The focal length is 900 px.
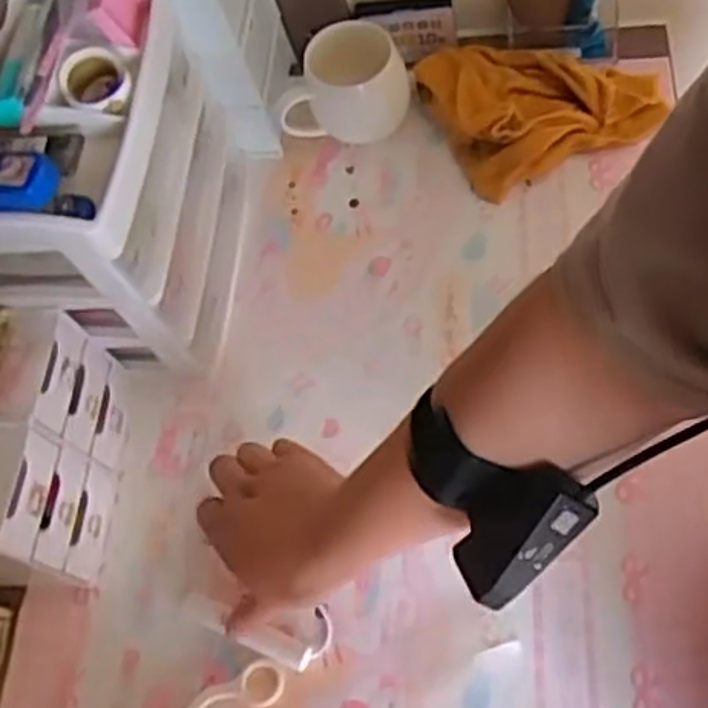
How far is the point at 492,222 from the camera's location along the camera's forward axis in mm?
740

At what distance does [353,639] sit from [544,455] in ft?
0.880

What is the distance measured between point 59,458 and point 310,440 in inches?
6.83

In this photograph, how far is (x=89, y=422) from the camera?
68.3 cm

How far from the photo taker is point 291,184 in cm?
81.2

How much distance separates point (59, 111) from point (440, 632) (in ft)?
1.391

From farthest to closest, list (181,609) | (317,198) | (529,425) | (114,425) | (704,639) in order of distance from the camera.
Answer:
(317,198), (114,425), (181,609), (704,639), (529,425)

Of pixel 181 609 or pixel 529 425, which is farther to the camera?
pixel 181 609

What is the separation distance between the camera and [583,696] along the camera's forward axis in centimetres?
58.8

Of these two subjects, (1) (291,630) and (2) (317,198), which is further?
(2) (317,198)

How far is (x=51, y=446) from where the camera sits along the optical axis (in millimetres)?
630

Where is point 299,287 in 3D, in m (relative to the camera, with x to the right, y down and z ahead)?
(-0.043, -0.058, 0.762)

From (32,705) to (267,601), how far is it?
0.201 m

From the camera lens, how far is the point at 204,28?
2.289ft

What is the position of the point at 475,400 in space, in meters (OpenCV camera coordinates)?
(0.058, 0.021, 0.423)

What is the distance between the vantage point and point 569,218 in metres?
0.736

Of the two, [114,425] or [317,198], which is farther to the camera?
[317,198]

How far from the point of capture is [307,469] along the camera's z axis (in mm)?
594

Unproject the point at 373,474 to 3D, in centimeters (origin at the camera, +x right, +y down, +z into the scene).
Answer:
(1.3, 6.5, 50.7)

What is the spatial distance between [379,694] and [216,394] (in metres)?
0.250

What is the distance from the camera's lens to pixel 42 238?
562mm

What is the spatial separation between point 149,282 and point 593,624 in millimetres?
378

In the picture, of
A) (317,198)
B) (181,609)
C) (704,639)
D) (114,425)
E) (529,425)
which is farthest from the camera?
(317,198)
